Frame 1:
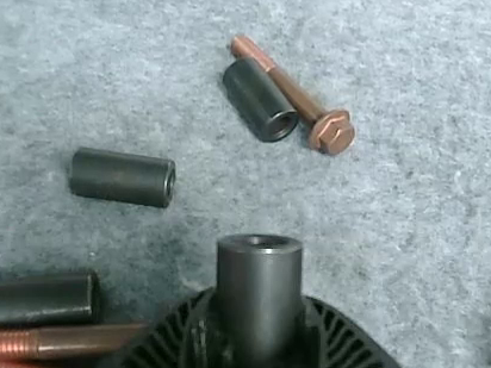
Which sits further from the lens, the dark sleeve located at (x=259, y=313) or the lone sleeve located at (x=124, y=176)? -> the lone sleeve
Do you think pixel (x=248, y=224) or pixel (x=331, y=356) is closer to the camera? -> pixel (x=331, y=356)
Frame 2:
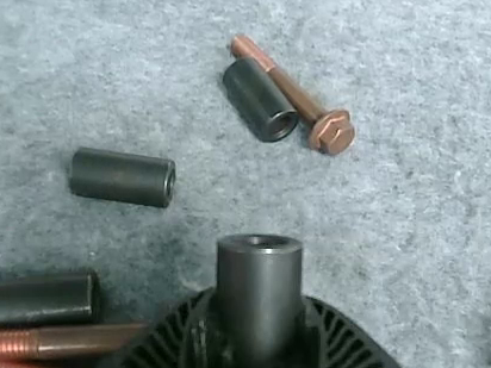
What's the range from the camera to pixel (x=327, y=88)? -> about 23.8 cm
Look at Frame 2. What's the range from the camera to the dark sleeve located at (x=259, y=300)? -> about 11.2 cm
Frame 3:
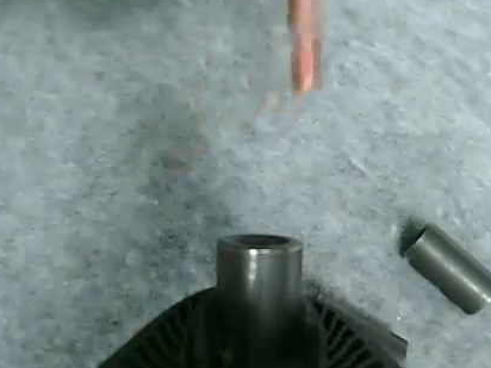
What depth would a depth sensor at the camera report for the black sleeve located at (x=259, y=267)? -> about 11.2 cm
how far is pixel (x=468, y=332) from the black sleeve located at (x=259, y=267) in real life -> about 11.4 cm
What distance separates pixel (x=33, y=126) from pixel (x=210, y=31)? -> about 8.6 cm
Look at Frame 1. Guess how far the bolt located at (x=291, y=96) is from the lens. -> about 22.0 cm
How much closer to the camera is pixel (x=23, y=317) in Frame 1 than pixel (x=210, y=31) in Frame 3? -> 7.8 cm
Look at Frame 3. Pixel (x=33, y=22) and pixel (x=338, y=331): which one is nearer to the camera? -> pixel (x=338, y=331)
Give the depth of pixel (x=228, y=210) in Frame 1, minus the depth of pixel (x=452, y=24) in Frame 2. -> -7.5 cm
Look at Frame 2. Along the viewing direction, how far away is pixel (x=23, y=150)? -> about 20.6 cm
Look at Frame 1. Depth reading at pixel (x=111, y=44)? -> about 24.2 cm
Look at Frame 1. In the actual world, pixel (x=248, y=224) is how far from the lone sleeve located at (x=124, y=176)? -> about 4.6 cm
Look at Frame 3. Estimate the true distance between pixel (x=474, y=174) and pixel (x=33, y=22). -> about 19.0 cm
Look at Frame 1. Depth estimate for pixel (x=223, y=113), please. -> about 22.4 cm
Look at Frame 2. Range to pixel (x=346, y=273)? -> about 18.5 cm
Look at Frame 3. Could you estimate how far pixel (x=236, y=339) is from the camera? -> about 11.4 cm
